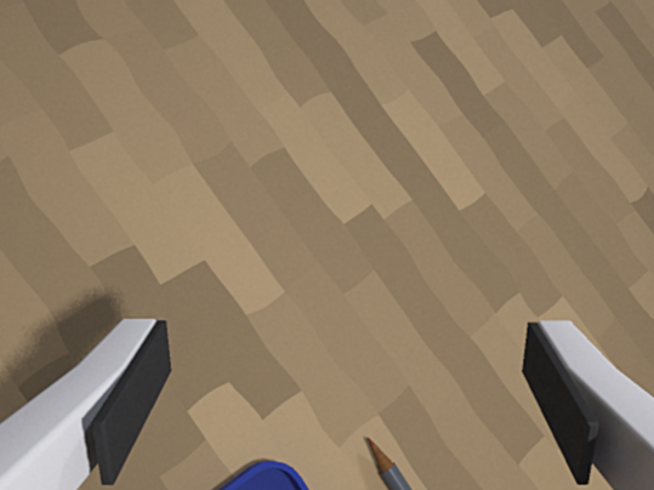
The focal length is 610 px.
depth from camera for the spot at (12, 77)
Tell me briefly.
Maybe 0.423 m.

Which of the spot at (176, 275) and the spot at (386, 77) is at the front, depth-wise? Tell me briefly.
The spot at (176, 275) is nearer.

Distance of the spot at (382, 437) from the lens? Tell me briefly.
Roughly 0.426 m.

